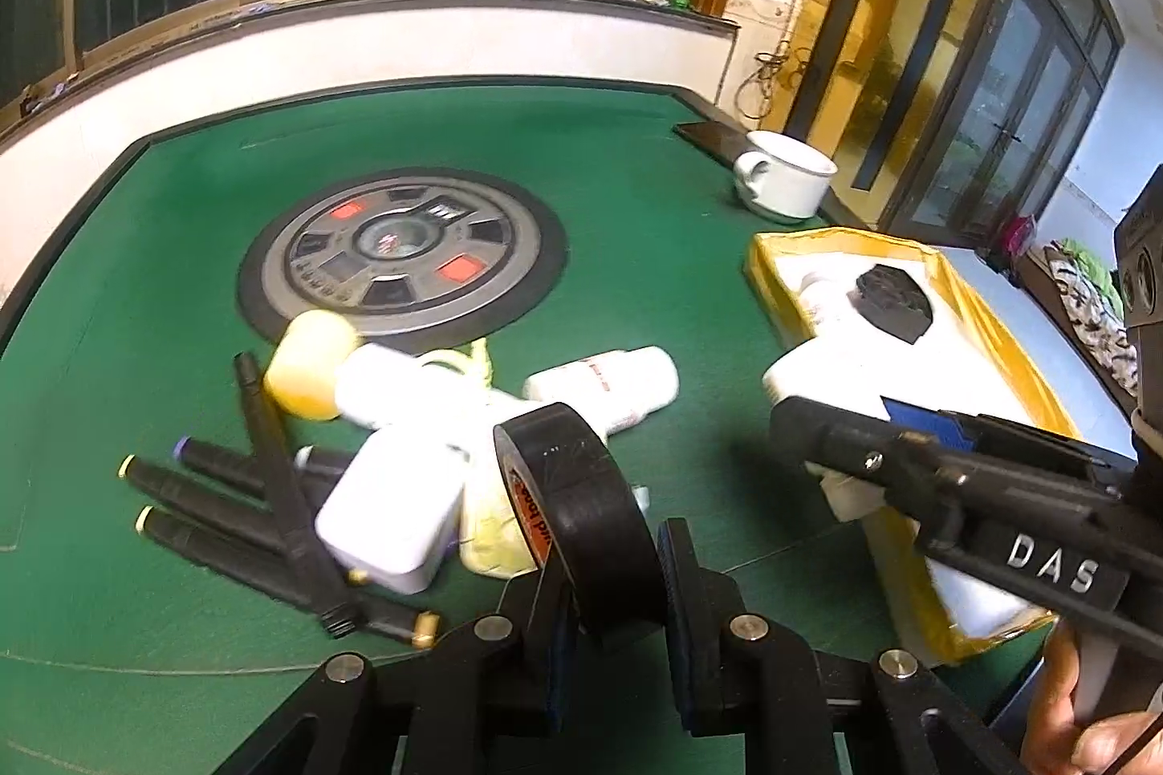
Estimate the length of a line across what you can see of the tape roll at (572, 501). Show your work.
Real size ≈ 4.7 cm
Edges: (533, 411), (626, 622)
Size in the image = √((626 - 533)² + (622 - 411)²) = 231 px
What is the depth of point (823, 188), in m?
0.387
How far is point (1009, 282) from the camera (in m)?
2.730
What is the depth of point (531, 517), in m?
0.130
